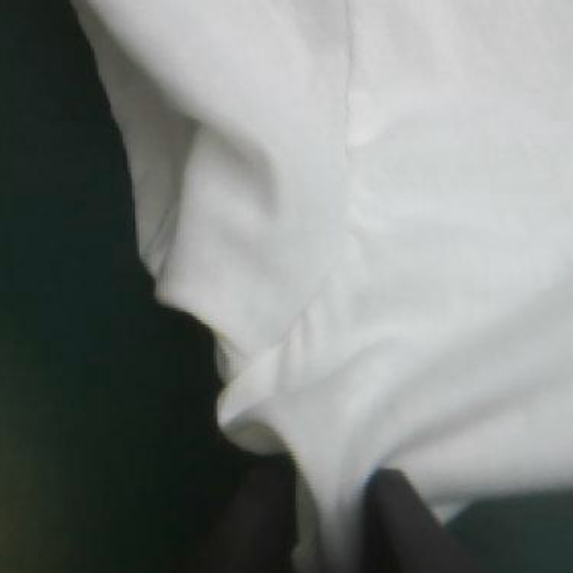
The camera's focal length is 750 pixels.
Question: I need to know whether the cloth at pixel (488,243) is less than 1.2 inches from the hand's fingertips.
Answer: nope

